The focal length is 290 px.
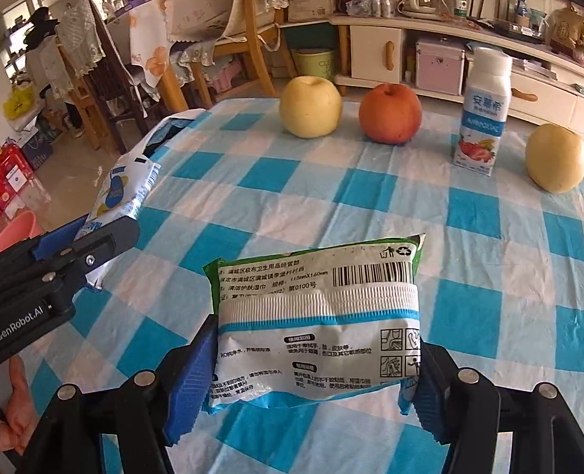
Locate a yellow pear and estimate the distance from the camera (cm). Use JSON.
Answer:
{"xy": [557, 158], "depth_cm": 20.1}

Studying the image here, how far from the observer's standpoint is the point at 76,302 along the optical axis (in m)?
0.26

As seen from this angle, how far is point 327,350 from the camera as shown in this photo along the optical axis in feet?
0.29

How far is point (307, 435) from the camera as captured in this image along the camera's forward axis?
0.15 m

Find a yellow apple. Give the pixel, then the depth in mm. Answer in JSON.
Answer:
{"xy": [310, 106], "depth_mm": 316}

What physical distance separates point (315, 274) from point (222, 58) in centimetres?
186.1

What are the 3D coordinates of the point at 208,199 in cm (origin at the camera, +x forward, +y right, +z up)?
(31.8, -9.4, 4.2)

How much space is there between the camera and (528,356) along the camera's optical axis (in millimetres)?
147

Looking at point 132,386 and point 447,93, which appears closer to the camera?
point 132,386

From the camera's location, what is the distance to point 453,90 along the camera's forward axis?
1.05m

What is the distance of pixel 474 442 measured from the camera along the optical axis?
43 millimetres

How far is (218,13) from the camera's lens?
1.09 metres

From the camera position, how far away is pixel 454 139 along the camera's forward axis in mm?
317

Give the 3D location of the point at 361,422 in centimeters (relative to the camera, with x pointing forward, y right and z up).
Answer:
(15.3, 4.2, -11.6)

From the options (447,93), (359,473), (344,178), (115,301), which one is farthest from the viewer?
(447,93)

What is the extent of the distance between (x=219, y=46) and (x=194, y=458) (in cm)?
153.5

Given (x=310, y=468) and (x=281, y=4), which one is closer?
(x=310, y=468)

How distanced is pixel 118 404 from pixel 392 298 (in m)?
0.09

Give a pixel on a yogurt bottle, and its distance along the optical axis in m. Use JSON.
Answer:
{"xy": [483, 115], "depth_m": 0.225}

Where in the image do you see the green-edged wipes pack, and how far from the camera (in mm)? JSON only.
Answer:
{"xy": [318, 324], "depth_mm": 92}

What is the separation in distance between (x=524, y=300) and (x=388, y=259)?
17.3cm

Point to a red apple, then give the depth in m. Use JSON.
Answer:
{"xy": [390, 113], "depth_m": 0.290}
